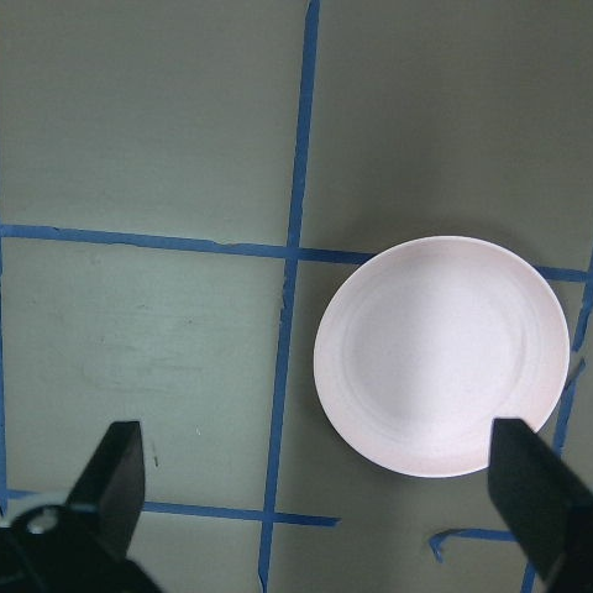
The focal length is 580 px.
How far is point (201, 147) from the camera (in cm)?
44.6
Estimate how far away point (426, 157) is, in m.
0.444
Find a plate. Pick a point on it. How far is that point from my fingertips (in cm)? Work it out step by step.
Where the fingertips would meet: at (314, 434), depth: about 15.9 cm
Plate: at (442, 339), depth: about 47.1 cm
Forward = object depth - fingertip depth = 47.1 - 15.9 = 31.2 cm
Right of the fingertips: about 12.7 cm
Down from the fingertips: about -0.2 cm
Distance = sqrt(forward^2 + right^2 + down^2) = sqrt(31.2^2 + 12.7^2 + (-0.2)^2) = 33.7 cm
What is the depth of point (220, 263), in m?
0.466
